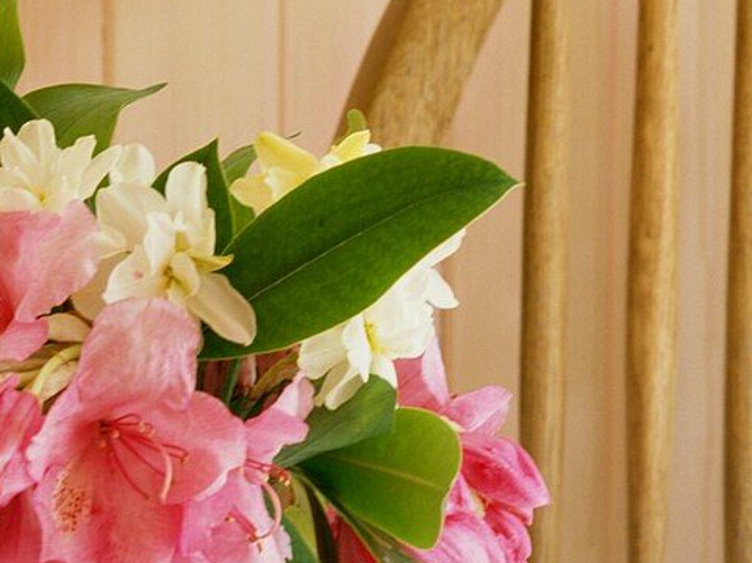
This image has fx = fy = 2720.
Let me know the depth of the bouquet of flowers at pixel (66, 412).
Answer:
Its depth is about 832 mm.
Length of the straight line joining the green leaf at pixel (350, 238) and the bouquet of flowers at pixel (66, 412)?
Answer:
Looks like 110 mm.
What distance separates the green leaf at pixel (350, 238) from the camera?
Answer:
867 mm from the camera.
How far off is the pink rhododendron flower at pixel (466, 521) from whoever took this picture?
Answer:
The camera is 926 mm from the pink rhododendron flower at pixel (466, 521).
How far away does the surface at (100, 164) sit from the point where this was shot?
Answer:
I'd estimate 878 mm.
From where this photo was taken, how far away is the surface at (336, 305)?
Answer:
862 mm, roughly.
